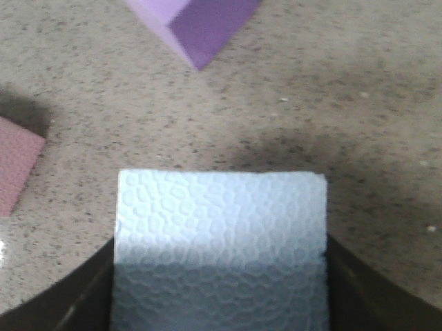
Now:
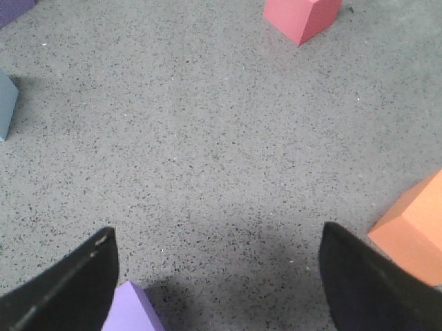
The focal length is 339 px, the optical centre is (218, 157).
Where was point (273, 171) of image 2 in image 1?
out of view
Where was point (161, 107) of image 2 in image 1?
out of view
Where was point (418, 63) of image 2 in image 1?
out of view
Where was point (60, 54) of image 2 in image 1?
[321, 121]
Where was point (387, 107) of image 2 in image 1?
out of view
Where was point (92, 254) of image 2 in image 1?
on the gripper
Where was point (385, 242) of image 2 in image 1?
out of view
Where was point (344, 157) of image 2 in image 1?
out of view
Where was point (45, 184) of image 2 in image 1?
out of view
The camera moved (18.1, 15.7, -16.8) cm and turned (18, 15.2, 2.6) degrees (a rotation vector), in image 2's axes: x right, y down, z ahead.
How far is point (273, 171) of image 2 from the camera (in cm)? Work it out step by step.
Match in image 1: out of view, so can't triangulate
Estimated depth ≈ 32.8 cm
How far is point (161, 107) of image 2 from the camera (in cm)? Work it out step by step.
Match in image 1: out of view, so can't triangulate
Estimated depth ≈ 35.4 cm
